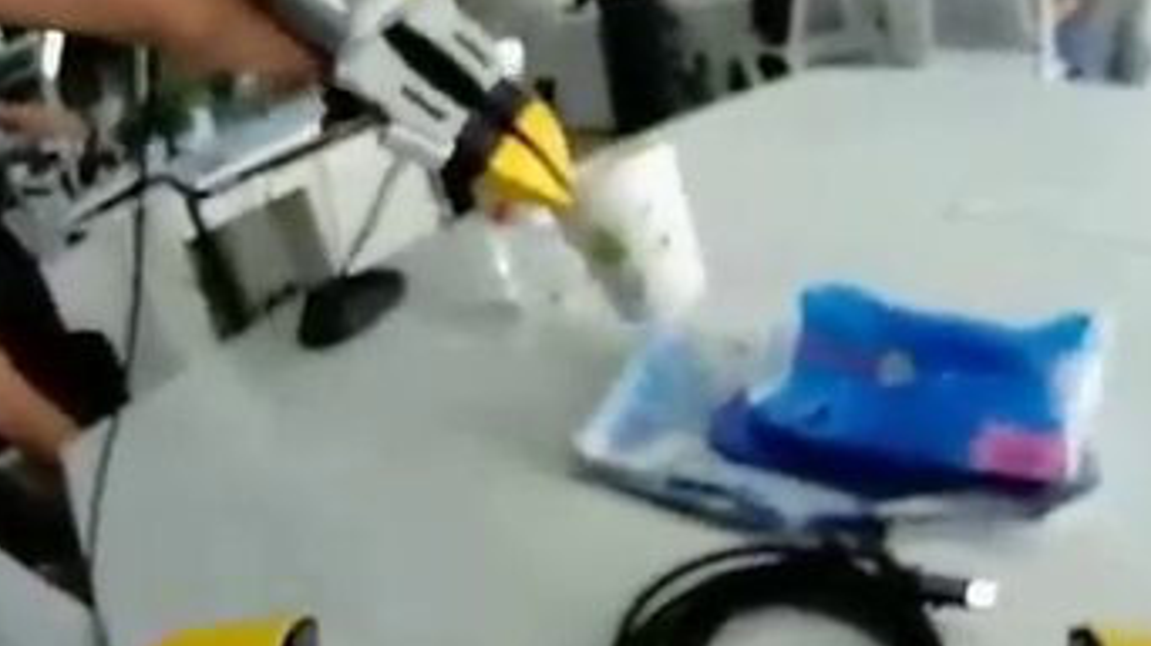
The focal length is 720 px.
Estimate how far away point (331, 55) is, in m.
0.262
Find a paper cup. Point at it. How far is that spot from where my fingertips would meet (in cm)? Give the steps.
Where the fingertips would meet: pixel (738, 607), depth ≈ 12.8 cm
Paper cup: pixel (634, 237), depth ≈ 35.7 cm
Forward = object depth - fingertip depth = 35.7 - 12.8 = 22.9 cm
Right of the fingertips ≈ -3.4 cm
Down from the fingertips ≈ -9.5 cm
Total distance = √(forward² + right² + down²) = √(22.9² + (-3.4)² + (-9.5)²) = 25.0 cm
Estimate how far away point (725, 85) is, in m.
3.549
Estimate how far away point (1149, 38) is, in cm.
200.1
